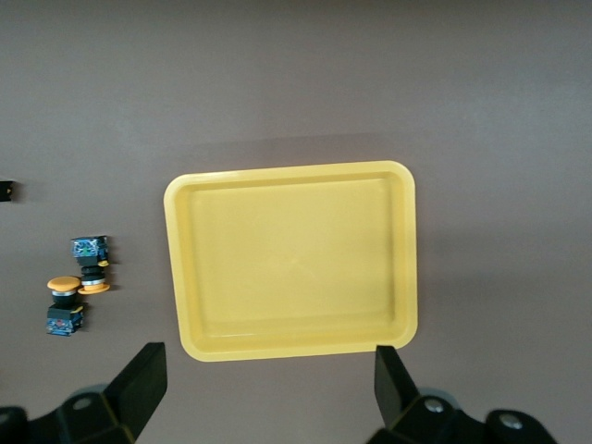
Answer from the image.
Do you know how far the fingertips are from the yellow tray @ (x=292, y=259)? approx. 349 millimetres
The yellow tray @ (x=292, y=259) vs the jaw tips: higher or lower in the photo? higher
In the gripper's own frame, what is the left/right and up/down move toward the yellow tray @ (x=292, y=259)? right: 6 millimetres and down: 32 millimetres
